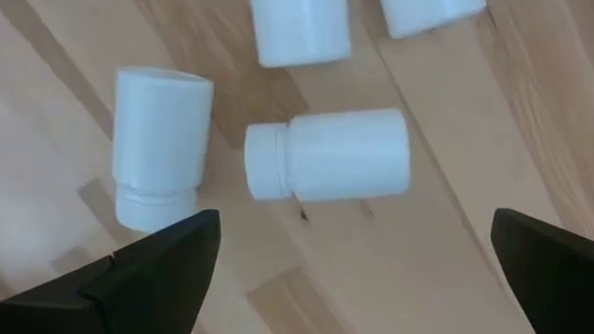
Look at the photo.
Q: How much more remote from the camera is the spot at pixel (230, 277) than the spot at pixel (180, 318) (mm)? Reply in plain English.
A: About 132 mm.
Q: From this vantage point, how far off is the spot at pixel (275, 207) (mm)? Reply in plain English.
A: The depth is 205 mm.
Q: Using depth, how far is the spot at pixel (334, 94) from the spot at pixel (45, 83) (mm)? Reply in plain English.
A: That's roughly 146 mm.
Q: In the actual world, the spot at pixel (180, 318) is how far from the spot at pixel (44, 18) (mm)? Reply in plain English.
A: It comes to 174 mm.
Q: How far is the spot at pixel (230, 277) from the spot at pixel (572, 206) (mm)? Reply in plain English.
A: approx 195 mm
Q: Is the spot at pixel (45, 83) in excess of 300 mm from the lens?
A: No
